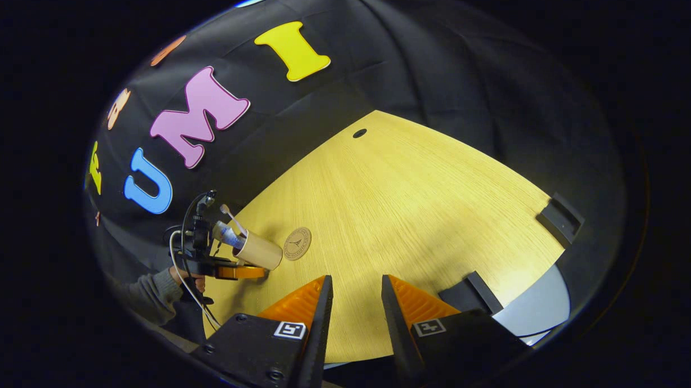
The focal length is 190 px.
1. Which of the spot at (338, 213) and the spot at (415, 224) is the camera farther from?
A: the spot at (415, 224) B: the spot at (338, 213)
B: the spot at (338, 213)
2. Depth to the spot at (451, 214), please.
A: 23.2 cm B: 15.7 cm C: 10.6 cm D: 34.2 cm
A: 23.2 cm
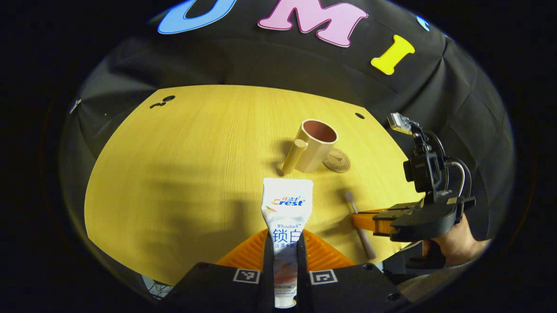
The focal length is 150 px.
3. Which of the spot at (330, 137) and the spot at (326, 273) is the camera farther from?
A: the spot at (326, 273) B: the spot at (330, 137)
B: the spot at (330, 137)
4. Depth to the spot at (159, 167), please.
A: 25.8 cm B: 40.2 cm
A: 25.8 cm
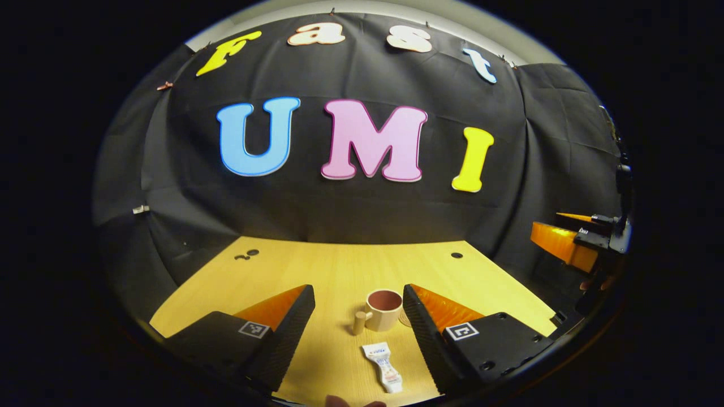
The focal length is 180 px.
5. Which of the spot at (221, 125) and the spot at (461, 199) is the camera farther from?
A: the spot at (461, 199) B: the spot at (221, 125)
A: the spot at (461, 199)
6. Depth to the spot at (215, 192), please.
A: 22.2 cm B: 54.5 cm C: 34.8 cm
B: 54.5 cm
